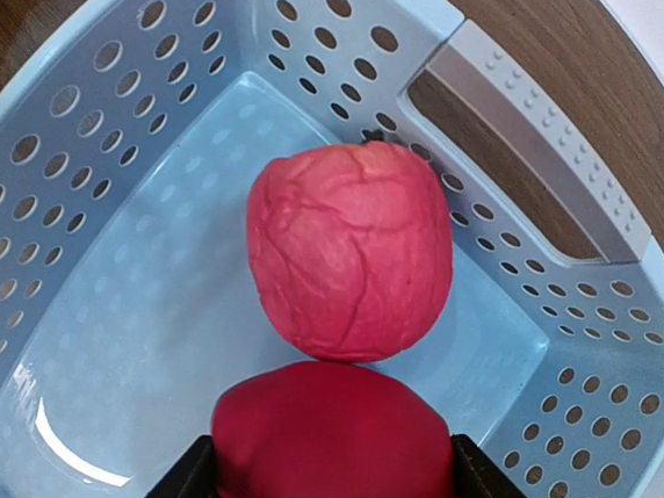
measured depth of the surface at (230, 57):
13.1 cm
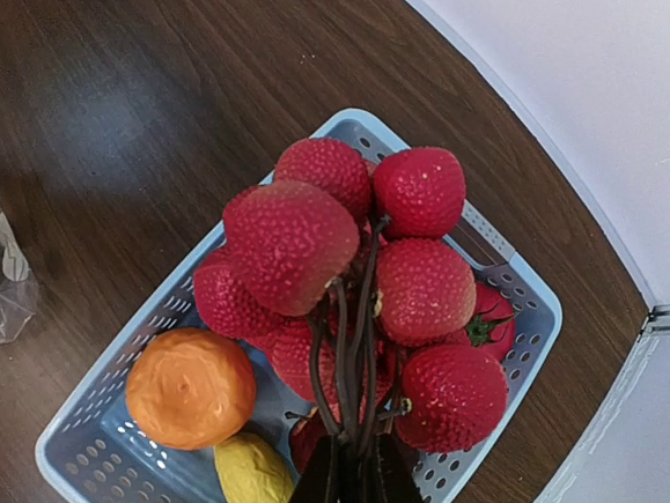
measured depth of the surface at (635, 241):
37.1 cm
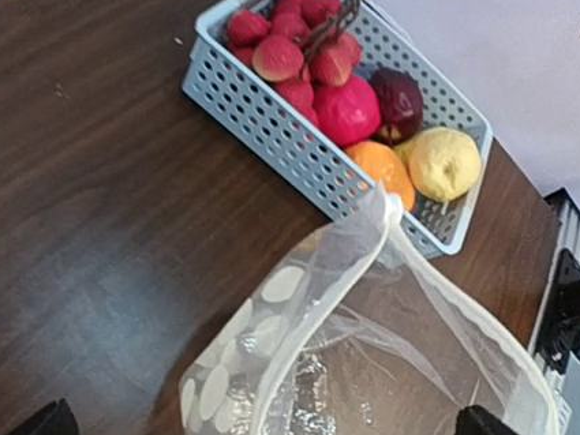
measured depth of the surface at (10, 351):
26.6 cm
